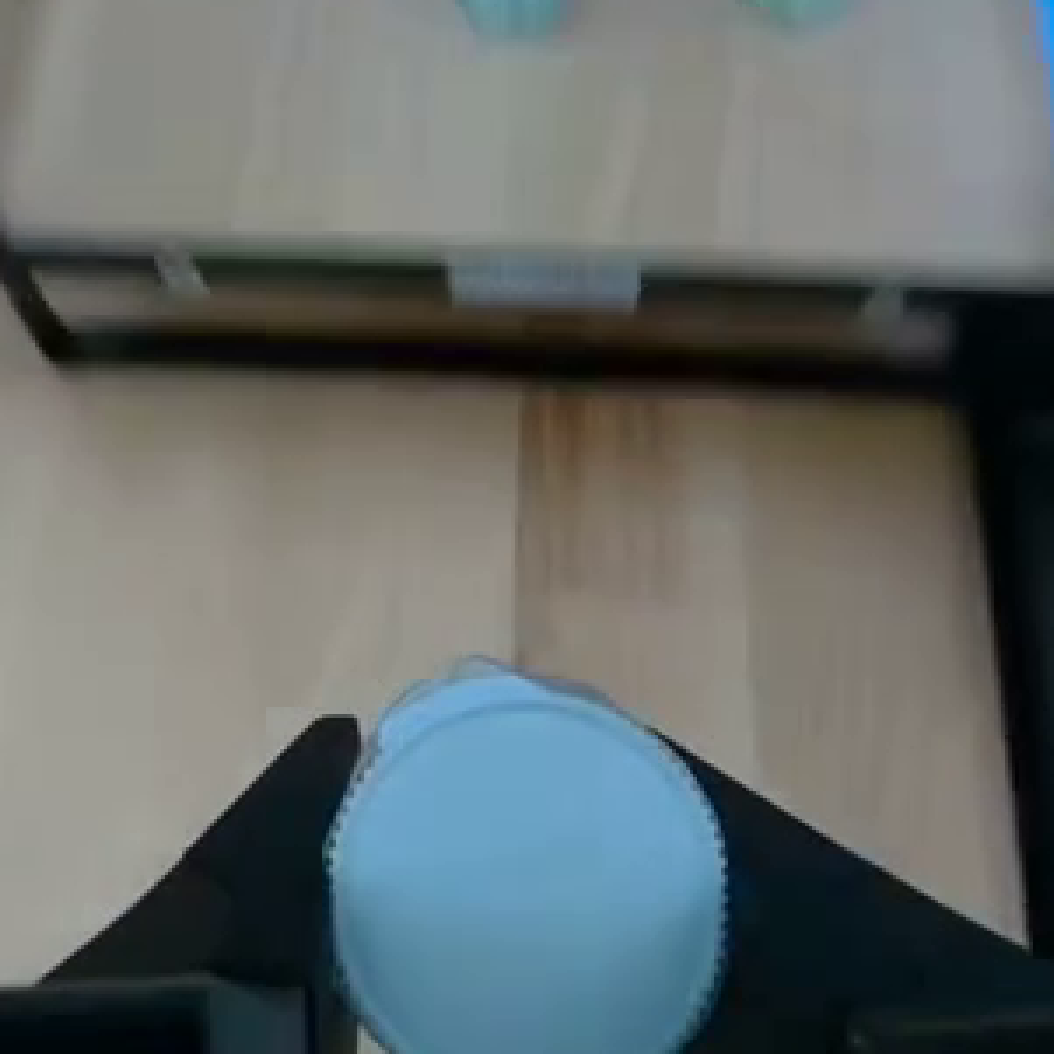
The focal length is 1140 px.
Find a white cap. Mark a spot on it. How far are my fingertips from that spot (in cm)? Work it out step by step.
Where the fingertips would meet: pixel (493, 790), depth ≈ 11.0 cm
White cap: pixel (530, 866), depth ≈ 6.9 cm
Ahead = object depth − fingertip depth = 6.9 − 11.0 = -4.1 cm
Right of the fingertips ≈ -0.1 cm
Down from the fingertips ≈ -0.2 cm
Distance = √(ahead² + right² + down²) = √((-4.1)² + (-0.1)² + (-0.2)²) = 4.1 cm
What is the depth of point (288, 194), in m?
0.209
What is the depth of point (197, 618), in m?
0.229
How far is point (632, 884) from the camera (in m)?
0.069
